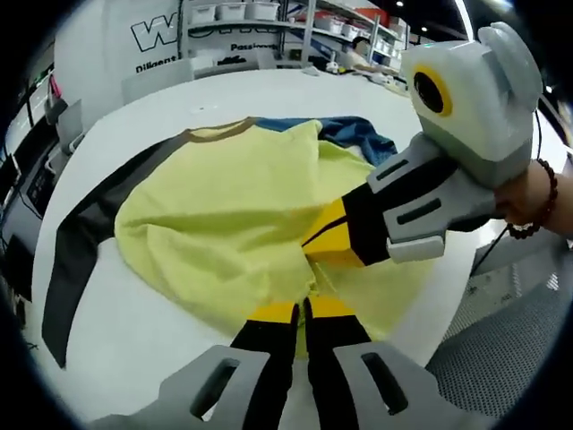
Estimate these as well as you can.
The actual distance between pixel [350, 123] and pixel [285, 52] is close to 2964 millimeters.
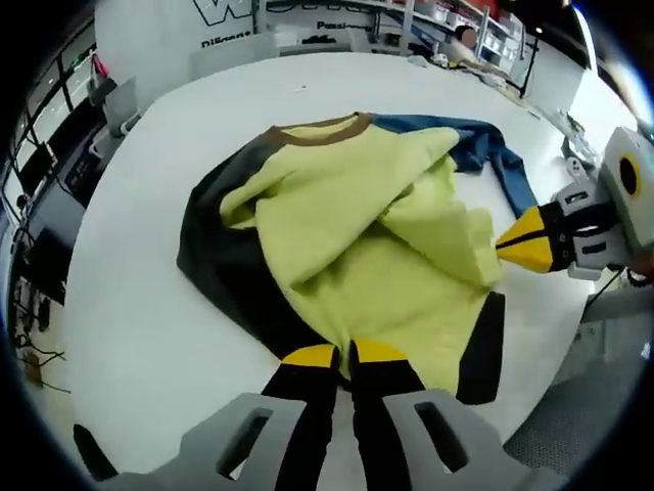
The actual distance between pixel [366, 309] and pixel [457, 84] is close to 891 millimeters.
